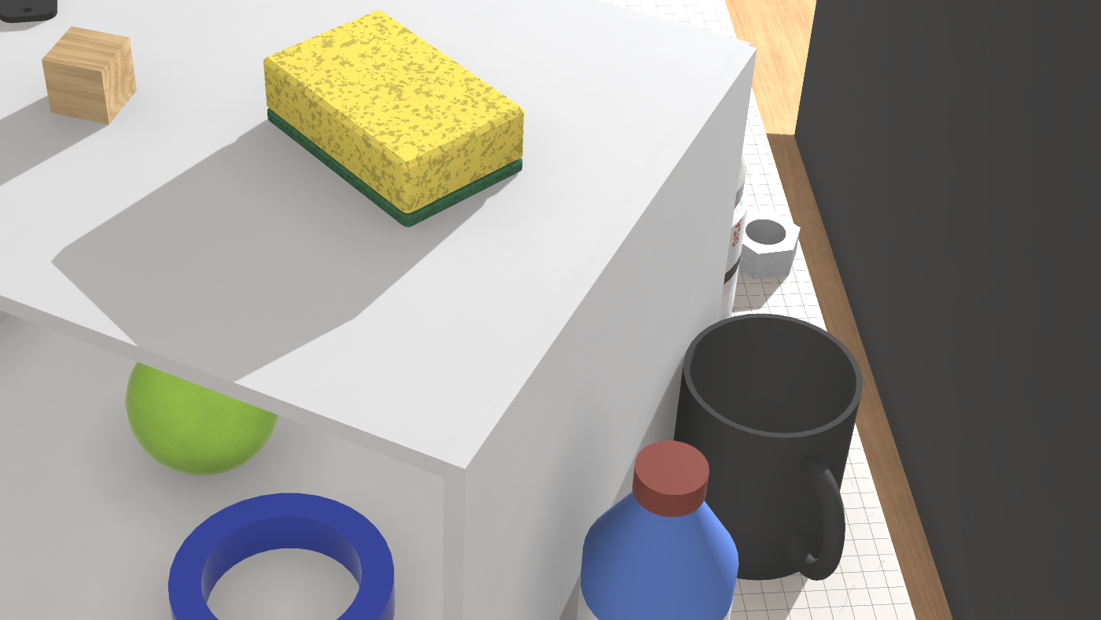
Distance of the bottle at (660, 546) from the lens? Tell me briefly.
Looks like 71.8 cm.
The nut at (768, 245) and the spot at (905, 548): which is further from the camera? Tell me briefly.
Farther: the spot at (905, 548)
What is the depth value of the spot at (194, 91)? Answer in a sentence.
I'd say 77.2 cm.
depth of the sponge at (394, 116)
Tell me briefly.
Roughly 71.0 cm from the viewpoint.
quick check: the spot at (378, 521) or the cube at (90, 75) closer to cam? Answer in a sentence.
The cube at (90, 75) is nearer.
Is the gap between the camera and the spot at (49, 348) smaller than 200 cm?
yes
